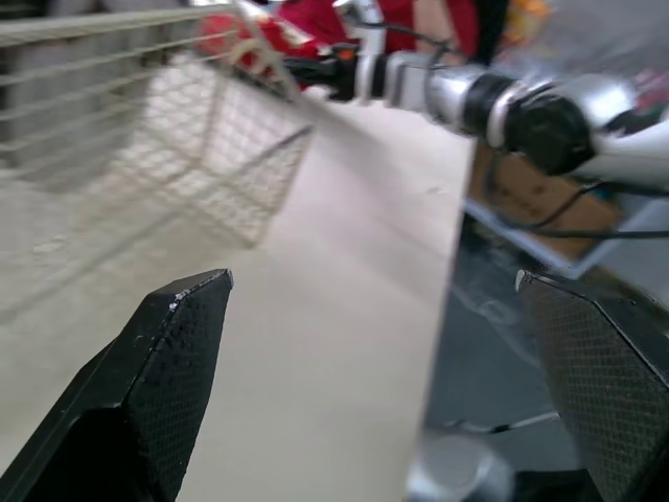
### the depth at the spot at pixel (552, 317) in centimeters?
8.7 cm

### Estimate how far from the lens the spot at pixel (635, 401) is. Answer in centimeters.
6.4 cm

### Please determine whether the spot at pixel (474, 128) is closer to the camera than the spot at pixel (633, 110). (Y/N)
N

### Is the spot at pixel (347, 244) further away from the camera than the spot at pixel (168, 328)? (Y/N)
Y

